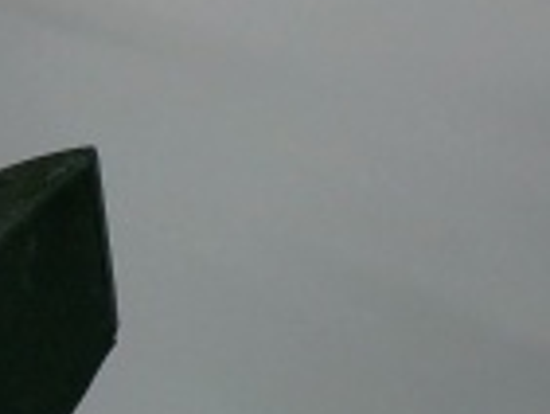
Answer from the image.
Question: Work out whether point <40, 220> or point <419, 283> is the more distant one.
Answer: point <419, 283>

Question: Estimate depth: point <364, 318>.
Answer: 7.6 in

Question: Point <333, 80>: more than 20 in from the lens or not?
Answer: no

